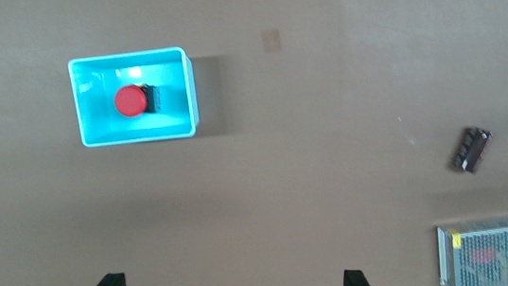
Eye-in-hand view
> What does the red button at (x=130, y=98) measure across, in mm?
37 mm
